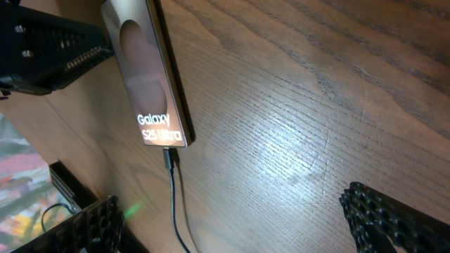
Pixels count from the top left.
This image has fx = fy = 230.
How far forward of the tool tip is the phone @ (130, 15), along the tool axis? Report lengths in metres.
about 0.167 meters
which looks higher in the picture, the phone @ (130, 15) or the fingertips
the phone @ (130, 15)
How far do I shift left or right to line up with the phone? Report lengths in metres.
0.089 meters to the left
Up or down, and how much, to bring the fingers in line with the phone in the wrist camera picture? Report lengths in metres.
0.077 meters up
